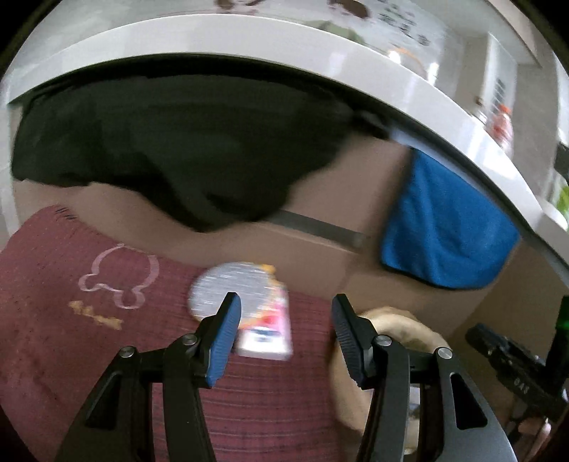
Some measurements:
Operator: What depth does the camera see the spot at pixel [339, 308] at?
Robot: 0.10 meters
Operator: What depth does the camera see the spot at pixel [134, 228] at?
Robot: 0.28 meters
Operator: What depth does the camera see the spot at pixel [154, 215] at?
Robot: 0.27 meters
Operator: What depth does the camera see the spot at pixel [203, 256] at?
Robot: 0.30 meters
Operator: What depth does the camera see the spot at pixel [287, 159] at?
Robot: 0.19 meters
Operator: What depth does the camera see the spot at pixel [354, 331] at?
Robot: 0.08 meters
